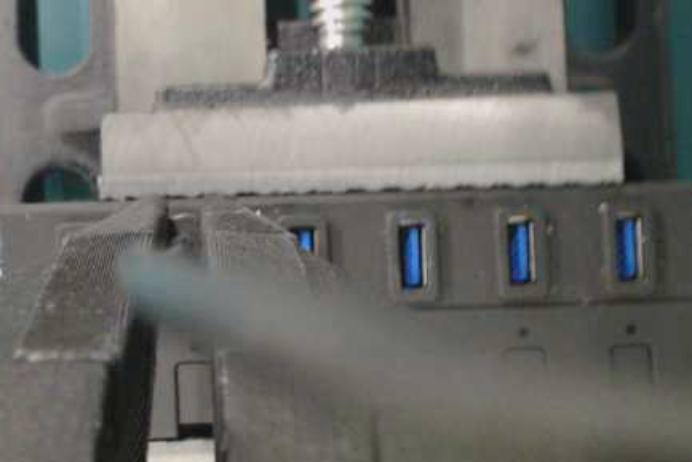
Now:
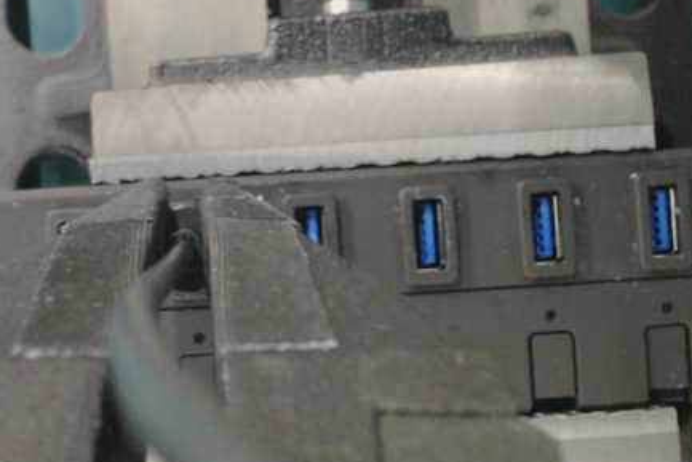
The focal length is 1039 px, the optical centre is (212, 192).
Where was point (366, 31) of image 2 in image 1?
[359, 65]
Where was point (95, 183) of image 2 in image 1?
[102, 198]
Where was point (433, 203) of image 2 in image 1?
[418, 228]
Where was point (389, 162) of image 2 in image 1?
[377, 187]
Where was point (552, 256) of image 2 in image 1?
[526, 279]
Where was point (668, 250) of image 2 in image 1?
[633, 276]
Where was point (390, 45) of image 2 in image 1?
[381, 79]
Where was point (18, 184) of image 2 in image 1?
[25, 197]
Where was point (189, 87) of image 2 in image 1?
[193, 111]
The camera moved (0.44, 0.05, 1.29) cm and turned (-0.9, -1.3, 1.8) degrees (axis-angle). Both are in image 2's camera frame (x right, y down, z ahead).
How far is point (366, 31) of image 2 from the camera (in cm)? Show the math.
Match in image 1: (359, 65)
Lens distortion: small
With the camera's turn undone = (359, 65) rotated by (0.9, 1.3, -1.8) degrees = (379, 43)
Shift in x = 379 - 366 = 13 px
Pixels from centre = 379 - 212 = 167 px
Depth = (focal length · move right - pixels from centre · move ahead) / shift = (1039 · 0.44 - 167 · 1.29) / 13 = (457.16 - 215.43) / 13 = 241.73 / 13 = 18.6 cm
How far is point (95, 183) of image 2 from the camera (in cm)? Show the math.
Match in image 1: (102, 198)
Lens distortion: small
With the camera's turn undone = (102, 198) rotated by (0.9, 1.3, -1.8) degrees = (126, 185)
Shift in x = 126 - 95 = 31 px
Pixels from centre = 126 - 212 = -86 px
Depth = (focal length · move right - pixels from centre · move ahead) / shift = (1039 · 0.44 - (-86) · 1.29) / 31 = (457.16 - (-110.94)) / 31 = 568.1 / 31 = 18.3 cm
